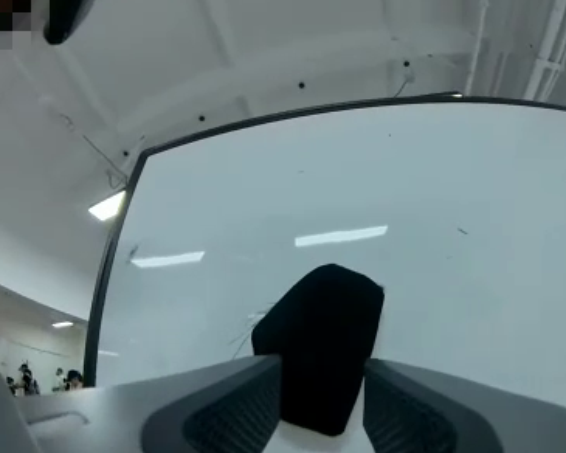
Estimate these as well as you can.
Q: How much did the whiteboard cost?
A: The photo can't show how much the whiteboard cost.
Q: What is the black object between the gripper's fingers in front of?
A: The black object is in front of the whiteboard.
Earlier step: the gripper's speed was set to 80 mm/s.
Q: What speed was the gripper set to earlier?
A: The gripper's speed was set to 80 mm/s.
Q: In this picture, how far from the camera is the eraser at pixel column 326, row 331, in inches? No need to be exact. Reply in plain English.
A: 6 inches, roughly.
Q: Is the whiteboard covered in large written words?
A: No, the whiteboard has no large written words on it.
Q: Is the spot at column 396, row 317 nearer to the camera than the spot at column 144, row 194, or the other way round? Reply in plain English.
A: Pretty sure it's the spot at column 396, row 317.
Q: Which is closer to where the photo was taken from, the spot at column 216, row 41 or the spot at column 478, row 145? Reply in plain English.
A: Should be the spot at column 478, row 145.
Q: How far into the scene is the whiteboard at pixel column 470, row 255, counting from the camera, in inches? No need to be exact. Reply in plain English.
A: Around 8 inches.
